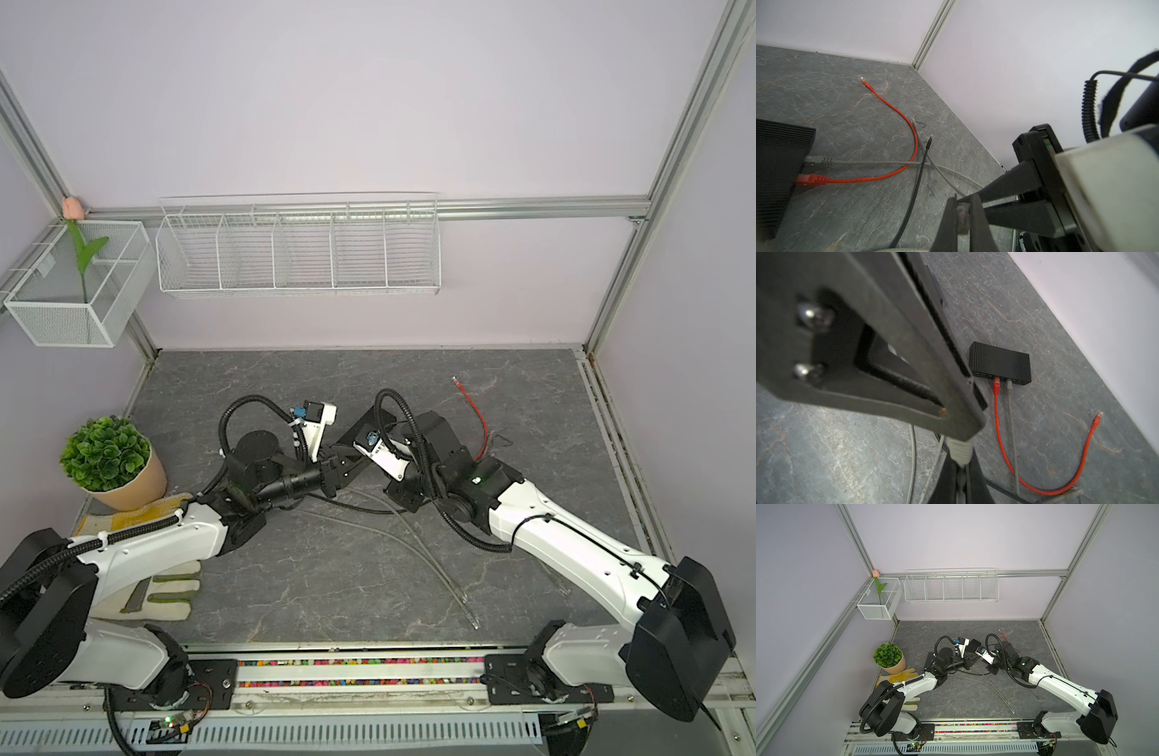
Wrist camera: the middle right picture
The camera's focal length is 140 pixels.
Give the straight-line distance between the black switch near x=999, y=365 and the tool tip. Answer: Approx. 23.9cm.
